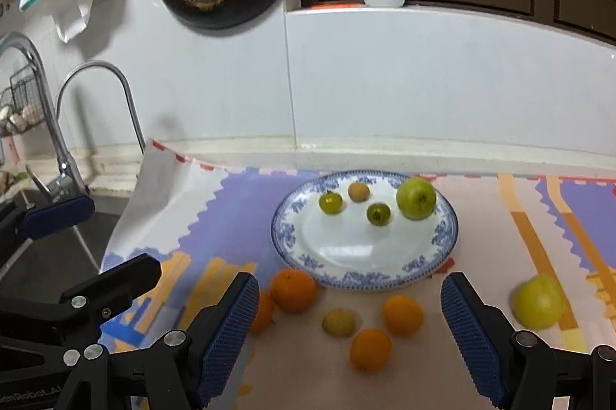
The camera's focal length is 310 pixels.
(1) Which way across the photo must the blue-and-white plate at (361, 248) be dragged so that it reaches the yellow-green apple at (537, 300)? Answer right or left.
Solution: Right.
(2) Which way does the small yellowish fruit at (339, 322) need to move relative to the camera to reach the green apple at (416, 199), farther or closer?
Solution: Farther.
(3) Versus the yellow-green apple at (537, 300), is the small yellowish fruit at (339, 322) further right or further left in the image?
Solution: Left.
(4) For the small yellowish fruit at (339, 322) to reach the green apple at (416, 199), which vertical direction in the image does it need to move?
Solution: Up.
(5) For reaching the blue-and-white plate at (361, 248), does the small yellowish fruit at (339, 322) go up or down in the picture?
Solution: Up.
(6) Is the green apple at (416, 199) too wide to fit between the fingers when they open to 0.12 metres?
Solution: No.
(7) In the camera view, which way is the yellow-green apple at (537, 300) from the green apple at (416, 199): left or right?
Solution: Right.
